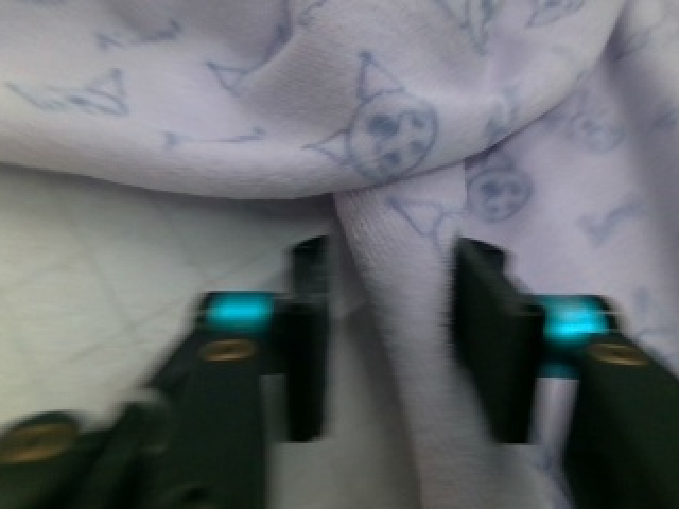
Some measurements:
<question>Please compute the straight-line distance between the cloth @ column 399, row 264 and the point at column 508, row 94. I need it in cm.</question>
<answer>5.8 centimetres</answer>
<question>From this vantage point, how far off is the cloth @ column 399, row 264? I need it in cm.</question>
<answer>9.6 centimetres</answer>
<question>Find the distance between the point at column 442, row 272 and the camera. I need it in cm.</question>
<answer>9.6 centimetres</answer>
<question>Is the point at column 35, row 54 nearer than 7 centimetres to the camera or not?</question>
<answer>No</answer>
<question>camera to the point at column 73, row 183 distance pls
I need it in cm.</question>
<answer>12.3 centimetres</answer>
<question>Compute the depth of the point at column 631, row 185 in camera coordinates. I need it in cm.</question>
<answer>14.7 centimetres</answer>
